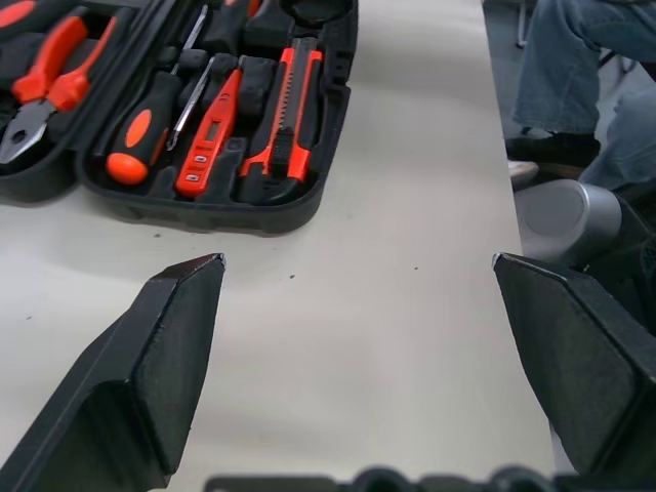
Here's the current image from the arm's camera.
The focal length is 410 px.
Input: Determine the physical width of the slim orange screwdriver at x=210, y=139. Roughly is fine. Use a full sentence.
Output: Edge to edge, the slim orange screwdriver at x=210, y=139 spans 0.02 meters.
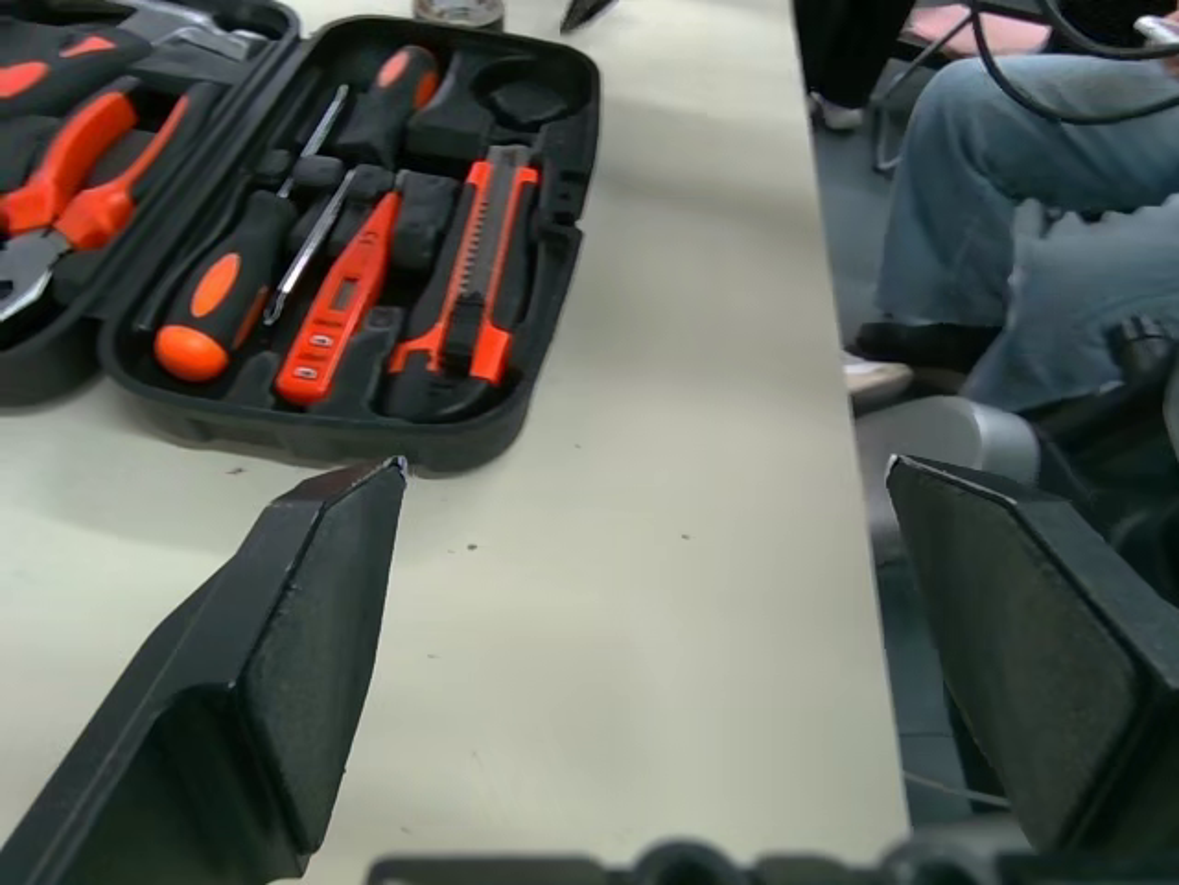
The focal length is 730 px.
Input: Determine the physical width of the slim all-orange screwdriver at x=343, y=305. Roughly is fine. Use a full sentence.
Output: Edge to edge, the slim all-orange screwdriver at x=343, y=305 spans 0.02 meters.
